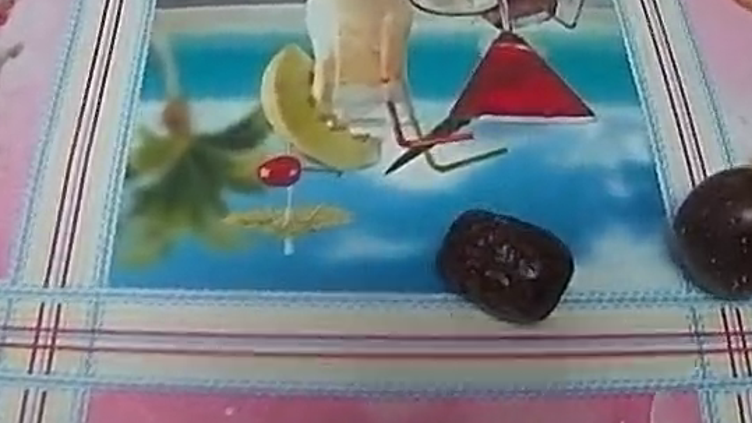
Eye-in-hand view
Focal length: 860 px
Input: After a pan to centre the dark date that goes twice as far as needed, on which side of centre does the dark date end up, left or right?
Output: left
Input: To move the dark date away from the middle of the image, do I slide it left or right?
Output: right
